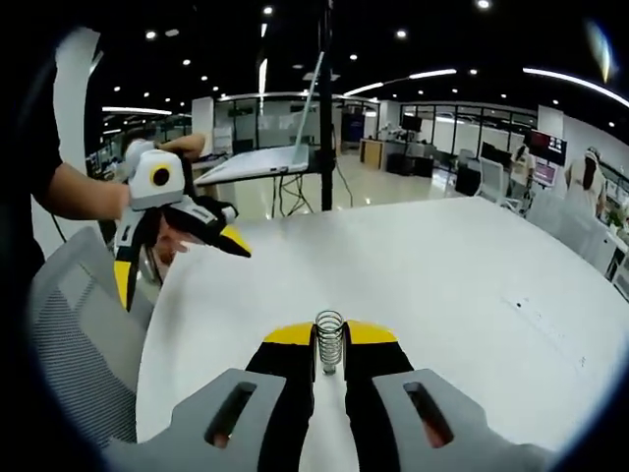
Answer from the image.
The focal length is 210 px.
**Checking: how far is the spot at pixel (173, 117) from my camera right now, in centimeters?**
The depth is 409 cm.

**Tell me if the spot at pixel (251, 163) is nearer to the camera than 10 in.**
no

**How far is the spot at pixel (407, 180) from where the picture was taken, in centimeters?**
Close to 434 cm.

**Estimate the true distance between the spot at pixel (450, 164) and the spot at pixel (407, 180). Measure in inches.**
Just about 64 in.

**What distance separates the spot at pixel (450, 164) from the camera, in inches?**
I'd say 181 in.

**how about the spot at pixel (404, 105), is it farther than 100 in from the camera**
yes

